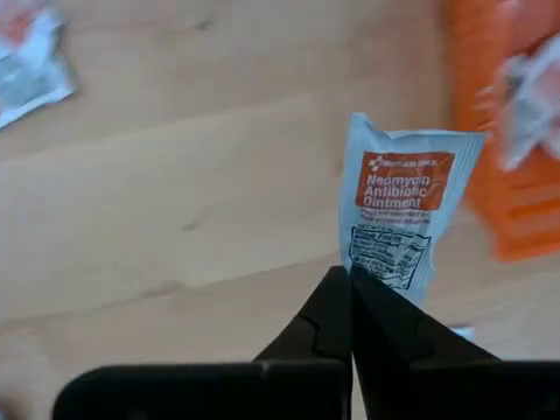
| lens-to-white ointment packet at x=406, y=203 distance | 9.5cm |
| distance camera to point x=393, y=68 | 18.9cm |
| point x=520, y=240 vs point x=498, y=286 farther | Point x=498, y=286 |
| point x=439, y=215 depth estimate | 9.6cm |
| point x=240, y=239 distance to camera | 21.4cm |
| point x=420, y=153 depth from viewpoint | 9.1cm |
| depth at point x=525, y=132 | 18.6cm |
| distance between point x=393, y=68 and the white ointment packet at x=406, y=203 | 12.1cm |
